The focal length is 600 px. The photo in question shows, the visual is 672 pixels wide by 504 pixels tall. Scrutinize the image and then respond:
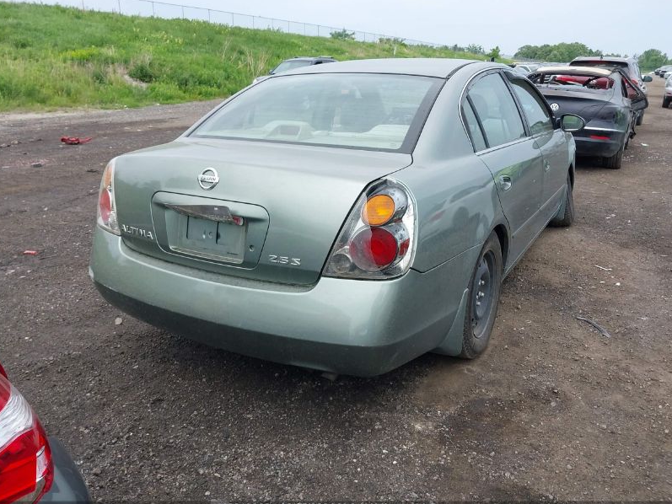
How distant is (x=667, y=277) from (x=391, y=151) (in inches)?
116

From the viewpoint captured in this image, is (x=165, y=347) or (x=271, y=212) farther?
(x=165, y=347)

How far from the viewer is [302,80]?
354cm

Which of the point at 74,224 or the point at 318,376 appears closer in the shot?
the point at 318,376

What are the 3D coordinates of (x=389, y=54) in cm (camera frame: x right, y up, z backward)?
(408, 1521, -4588)

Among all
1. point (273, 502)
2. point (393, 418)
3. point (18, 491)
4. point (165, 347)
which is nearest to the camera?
point (18, 491)

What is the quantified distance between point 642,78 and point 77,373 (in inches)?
633

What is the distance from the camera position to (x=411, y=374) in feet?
10.1

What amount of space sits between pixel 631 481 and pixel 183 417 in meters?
1.87

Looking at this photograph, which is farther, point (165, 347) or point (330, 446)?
point (165, 347)

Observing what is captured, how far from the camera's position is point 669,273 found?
4.59 meters

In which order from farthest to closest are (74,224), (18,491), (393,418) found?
(74,224), (393,418), (18,491)

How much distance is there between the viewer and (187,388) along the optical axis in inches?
115

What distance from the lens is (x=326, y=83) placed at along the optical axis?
339 cm

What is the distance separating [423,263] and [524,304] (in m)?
1.89

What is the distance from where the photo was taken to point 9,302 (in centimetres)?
381

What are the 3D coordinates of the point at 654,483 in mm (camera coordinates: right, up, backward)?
(1227, -891, -2309)

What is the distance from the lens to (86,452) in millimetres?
2437

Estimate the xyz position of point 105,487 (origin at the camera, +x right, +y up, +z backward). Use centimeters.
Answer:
(-87, -89, -225)

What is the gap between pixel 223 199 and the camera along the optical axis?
2.40 metres

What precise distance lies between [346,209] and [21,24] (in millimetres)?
28219

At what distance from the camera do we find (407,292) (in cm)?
232

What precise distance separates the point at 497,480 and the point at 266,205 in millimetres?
1395
